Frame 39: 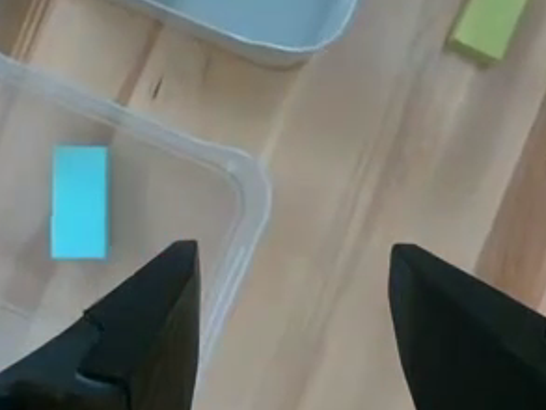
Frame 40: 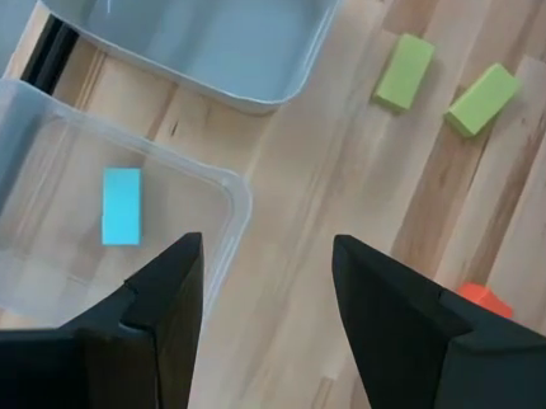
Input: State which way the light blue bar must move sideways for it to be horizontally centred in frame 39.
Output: right
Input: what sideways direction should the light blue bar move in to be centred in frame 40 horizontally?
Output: right
